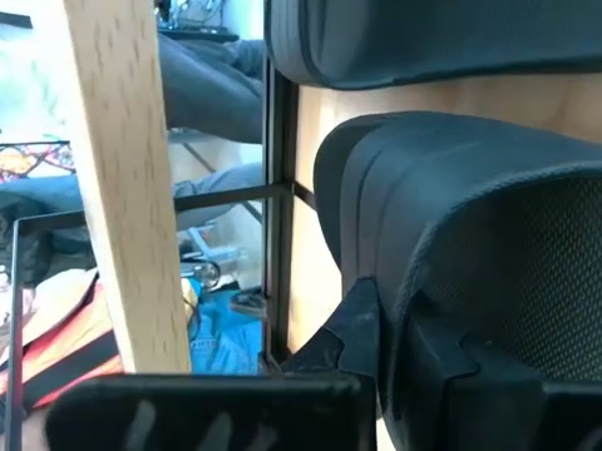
depth of the point at (541, 142)
Use cm. A rough figure will do. Spell it out.
Nine centimetres.

i need the depth for the point at (588, 218)
Use cm. A rough figure will do. Spell it out.
Nine centimetres.

Pick the nearer of the point at (266, 196) and the point at (341, 147).
The point at (341, 147).

